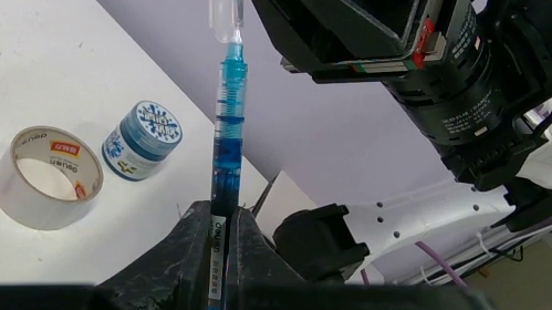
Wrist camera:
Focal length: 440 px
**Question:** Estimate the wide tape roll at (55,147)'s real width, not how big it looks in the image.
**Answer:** Around 3.2 in

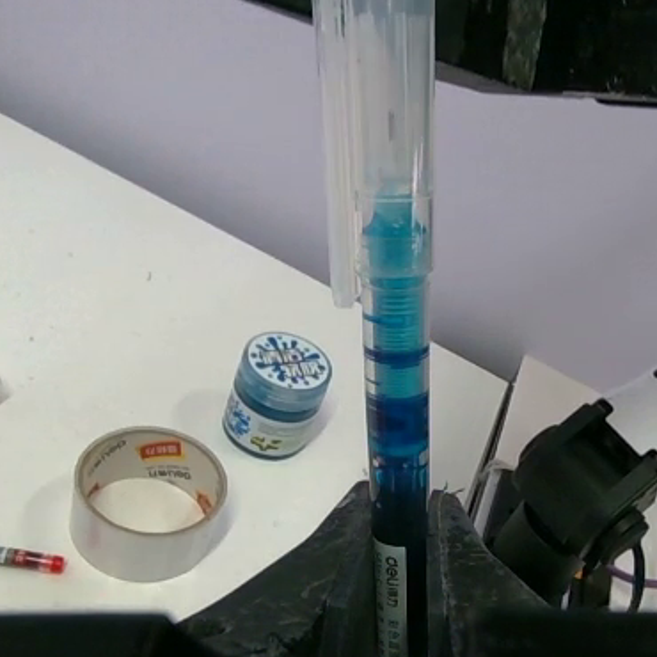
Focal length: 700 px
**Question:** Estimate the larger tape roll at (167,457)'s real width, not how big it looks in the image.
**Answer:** Around 3.1 in

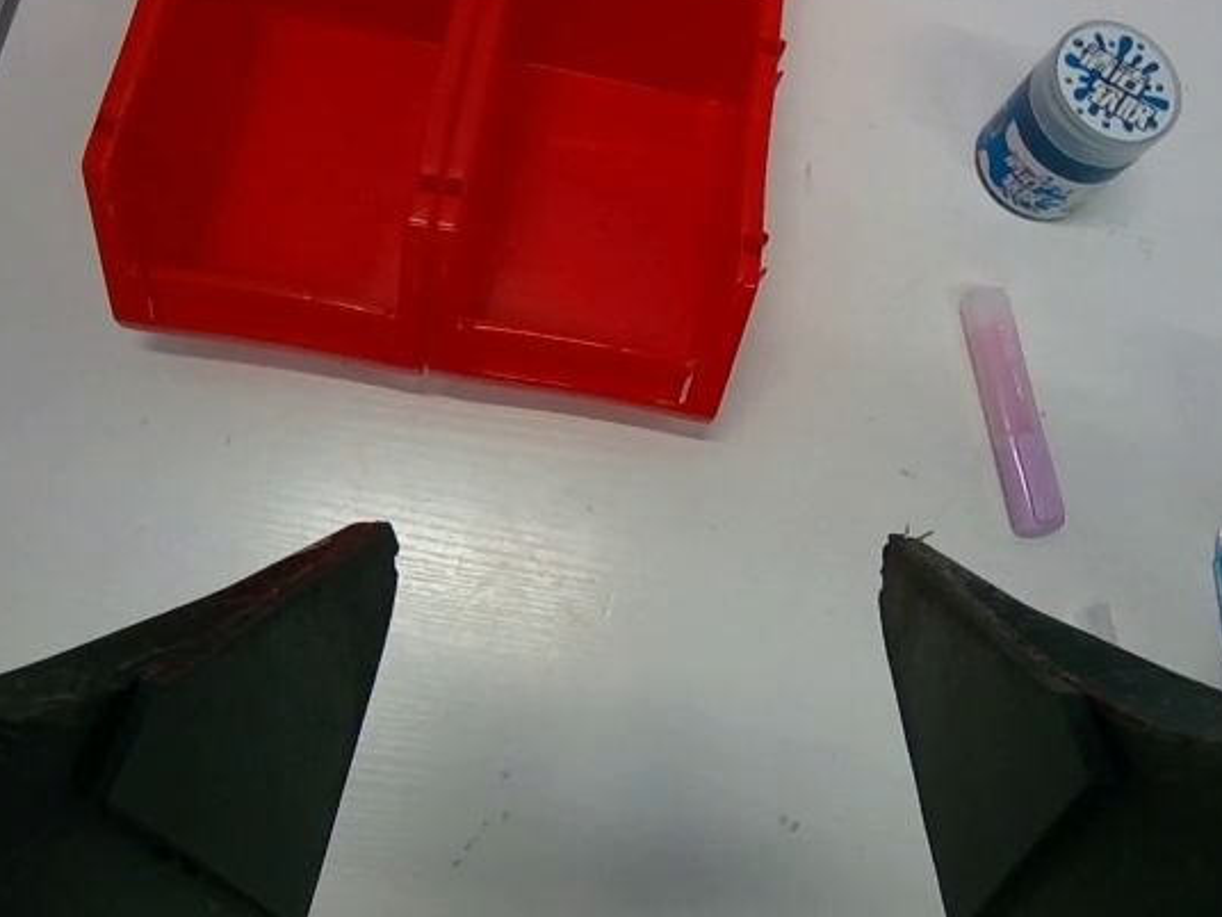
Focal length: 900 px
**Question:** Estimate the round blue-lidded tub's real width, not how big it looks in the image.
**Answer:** Around 2.3 in

